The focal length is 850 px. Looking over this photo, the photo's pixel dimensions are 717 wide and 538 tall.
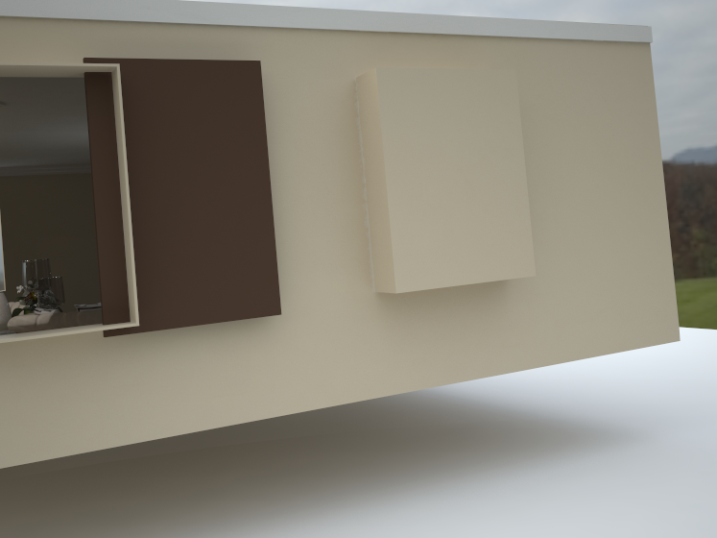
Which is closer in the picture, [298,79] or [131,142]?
[131,142]

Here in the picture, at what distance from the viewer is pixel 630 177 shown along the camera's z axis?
20.8ft

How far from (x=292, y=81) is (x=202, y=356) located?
1716 mm

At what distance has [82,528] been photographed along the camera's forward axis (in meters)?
5.61

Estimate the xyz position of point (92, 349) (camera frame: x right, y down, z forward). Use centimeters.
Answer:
(-141, 42, 455)

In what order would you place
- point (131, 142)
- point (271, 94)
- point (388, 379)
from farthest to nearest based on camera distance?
point (388, 379) > point (271, 94) > point (131, 142)

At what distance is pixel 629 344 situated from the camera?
6.31m

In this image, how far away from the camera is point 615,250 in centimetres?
626

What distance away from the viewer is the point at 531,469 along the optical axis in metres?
6.07

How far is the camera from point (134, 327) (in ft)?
14.8

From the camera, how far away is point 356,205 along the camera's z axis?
17.3ft

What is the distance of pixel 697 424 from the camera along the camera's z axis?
22.7 ft

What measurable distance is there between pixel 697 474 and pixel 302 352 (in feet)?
8.89

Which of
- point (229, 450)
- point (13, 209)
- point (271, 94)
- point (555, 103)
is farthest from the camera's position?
point (13, 209)

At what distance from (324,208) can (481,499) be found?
209 cm

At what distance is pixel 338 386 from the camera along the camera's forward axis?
522 cm

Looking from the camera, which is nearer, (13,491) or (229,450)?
(13,491)

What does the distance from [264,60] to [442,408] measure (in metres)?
4.42

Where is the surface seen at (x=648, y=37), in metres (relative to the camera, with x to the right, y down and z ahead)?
(2.23, -1.77, 6.43)

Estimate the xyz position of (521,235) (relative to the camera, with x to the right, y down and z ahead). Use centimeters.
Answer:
(106, -22, 552)

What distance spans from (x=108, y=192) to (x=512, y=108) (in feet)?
8.60

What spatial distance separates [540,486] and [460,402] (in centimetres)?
289
